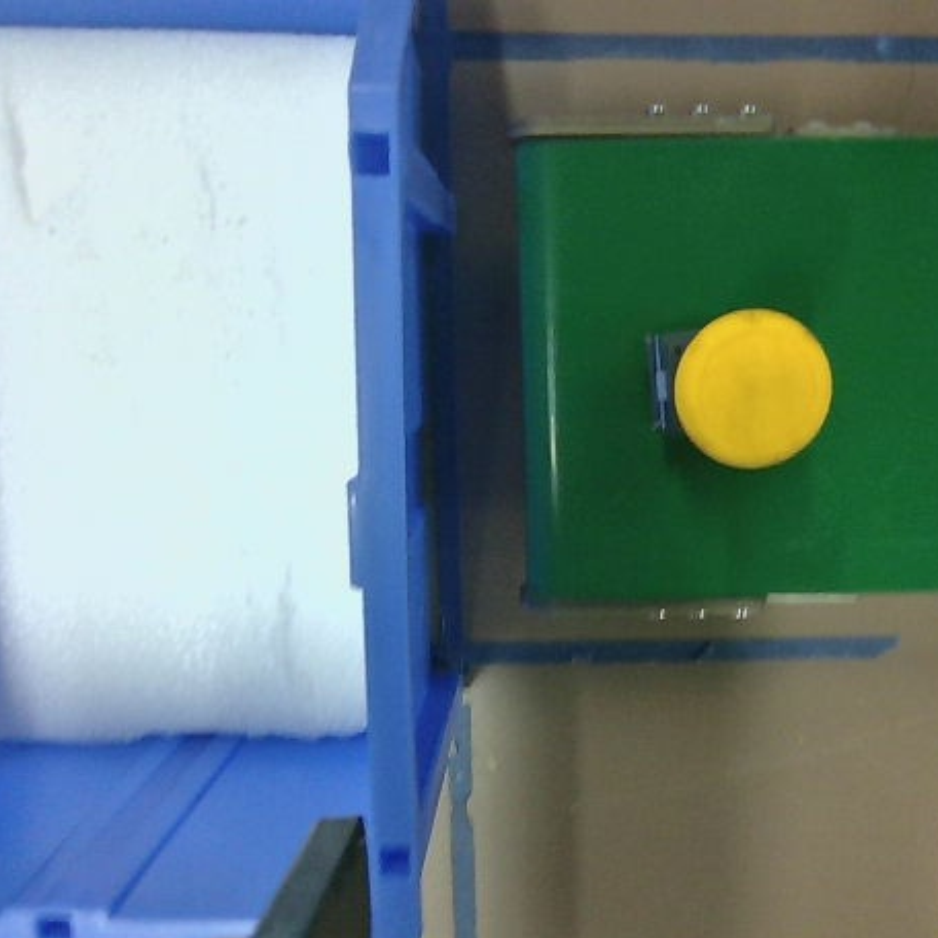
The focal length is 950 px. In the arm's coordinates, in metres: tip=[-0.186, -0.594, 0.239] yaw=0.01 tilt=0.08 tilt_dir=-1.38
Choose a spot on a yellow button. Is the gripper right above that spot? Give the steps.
Yellow button: at (751, 375)
Going straight down, the gripper lands at: (608, 585)
Error right in the picture ≈ 0.039 m
Error up in the picture ≈ 0.070 m
Picture right, in the arm's axes = (cos(yaw), sin(yaw)) = (cos(0.01), sin(0.01)) = (1.000, 0.010)
Picture up, in the arm's axes = (-sin(yaw), cos(yaw)) = (-0.010, 1.000)
Move = error right × picture right + error up × picture up = 0.039 × (1.000, 0.010) + 0.070 × (-0.010, 1.000) = (0.038, 0.070) m
Target = tip + move = (-0.186, -0.594) + (0.038, 0.070) = (-0.148, -0.524) m
Length of the move = √(0.038² + 0.070²) = 0.080 m
Lined up (within 0.02 m)? 0.080 ≥ 0.02, so no
